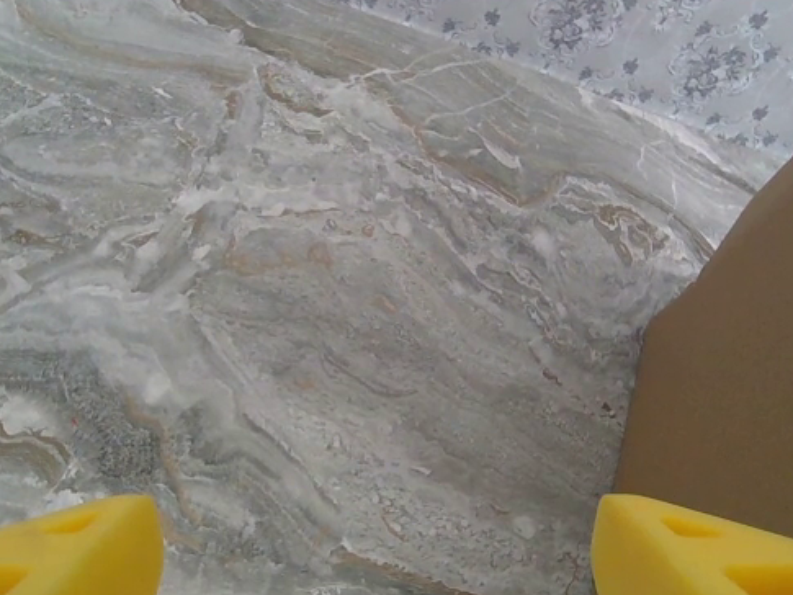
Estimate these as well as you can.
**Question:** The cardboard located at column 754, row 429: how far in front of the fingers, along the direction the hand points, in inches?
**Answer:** 4 in

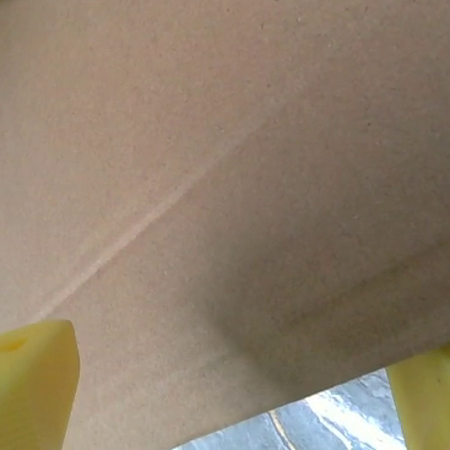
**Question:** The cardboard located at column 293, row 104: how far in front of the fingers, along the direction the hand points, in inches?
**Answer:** 1 in

